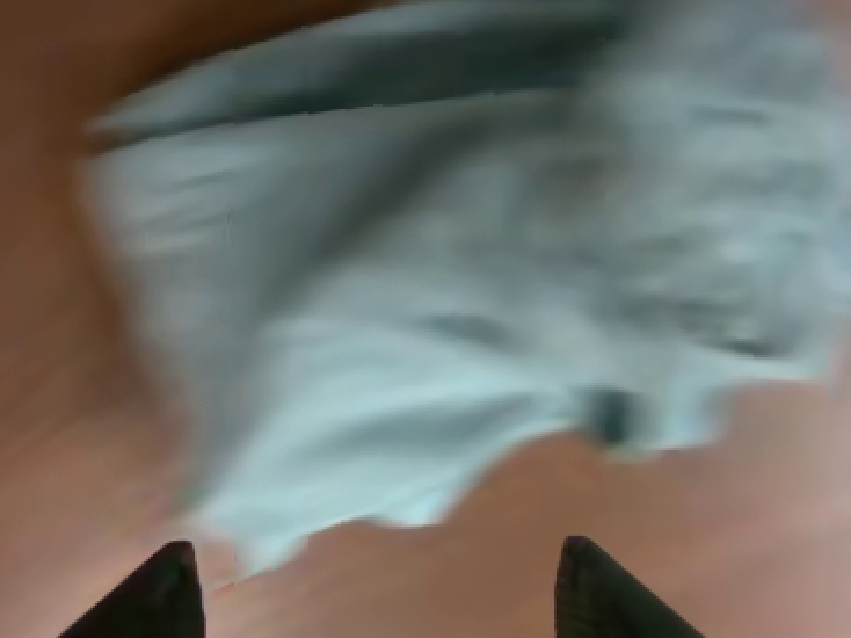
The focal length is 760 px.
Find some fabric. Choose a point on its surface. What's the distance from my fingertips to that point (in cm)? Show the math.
Where the fingertips would meet: pixel (377, 579), depth ~ 9.5 cm
Fabric: pixel (457, 256), depth ~ 25.0 cm
Forward = object depth - fingertip depth = 25.0 - 9.5 = 15.5 cm
Right of the fingertips ~ 2.5 cm
Down from the fingertips ~ -5.2 cm
Total distance = sqrt(forward**2 + right**2 + down**2) = sqrt(15.5**2 + 2.5**2 + (-5.2)**2) = 16.5 cm
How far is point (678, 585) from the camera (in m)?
0.29
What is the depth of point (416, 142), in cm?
24.5
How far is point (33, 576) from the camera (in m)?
0.29
